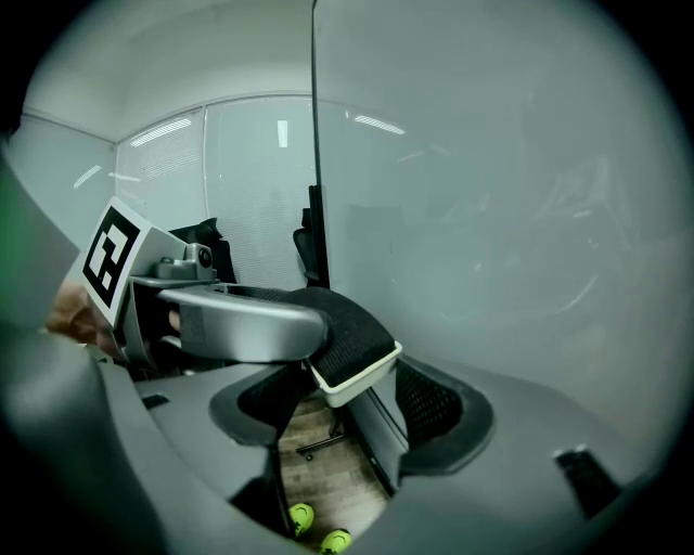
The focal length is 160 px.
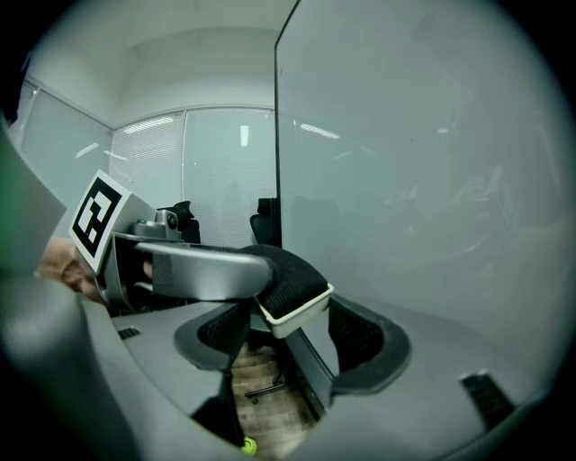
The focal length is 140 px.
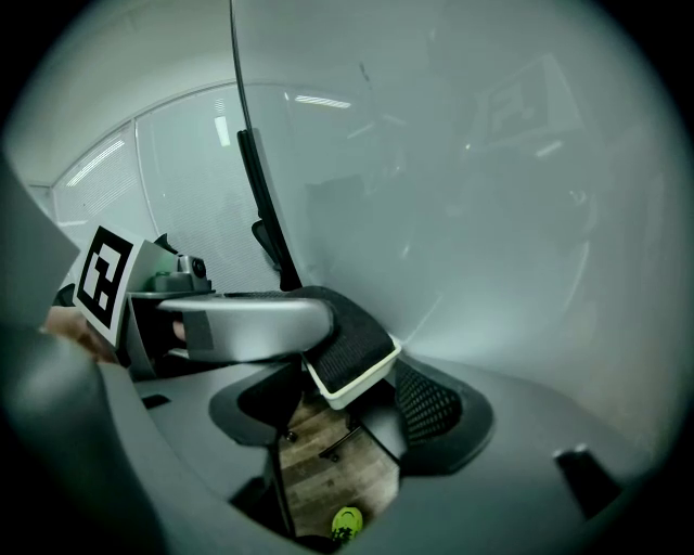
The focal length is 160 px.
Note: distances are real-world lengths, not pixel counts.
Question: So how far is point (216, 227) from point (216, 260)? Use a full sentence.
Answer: The estimated distance from point (216, 260) to point (216, 227) is 22.2 centimeters.

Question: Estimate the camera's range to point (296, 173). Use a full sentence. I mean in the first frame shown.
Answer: Looking through the camera, point (296, 173) is about 104.7 centimeters away.

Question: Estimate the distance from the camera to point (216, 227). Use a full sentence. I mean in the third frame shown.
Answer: From the lens, point (216, 227) is about 86.9 centimeters away.

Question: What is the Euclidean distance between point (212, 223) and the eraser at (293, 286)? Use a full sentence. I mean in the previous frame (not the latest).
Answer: As the crow flies, point (212, 223) to the eraser at (293, 286) is 125.2 centimeters.

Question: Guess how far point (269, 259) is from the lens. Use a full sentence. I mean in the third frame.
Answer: The depth of point (269, 259) is 111.7 centimeters.

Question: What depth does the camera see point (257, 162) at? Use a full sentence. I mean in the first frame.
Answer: The camera is separated from point (257, 162) by 93.4 centimeters.

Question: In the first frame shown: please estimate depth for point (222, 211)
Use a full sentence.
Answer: The z-distance from the camera to point (222, 211) is 94.9 centimeters.

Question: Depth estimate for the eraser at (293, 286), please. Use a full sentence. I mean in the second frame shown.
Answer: The camera sees the eraser at (293, 286) at a depth of 9.6 centimeters.

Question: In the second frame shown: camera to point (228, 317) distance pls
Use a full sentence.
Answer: Point (228, 317) is at a depth of 7.4 centimeters.

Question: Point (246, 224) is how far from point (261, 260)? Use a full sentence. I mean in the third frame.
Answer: Measured in 3D, the distance from point (261, 260) to point (246, 224) is 27.3 centimeters.

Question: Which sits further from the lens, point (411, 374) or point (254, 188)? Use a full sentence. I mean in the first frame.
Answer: For point (254, 188) versus point (411, 374), the deeper object is point (254, 188).

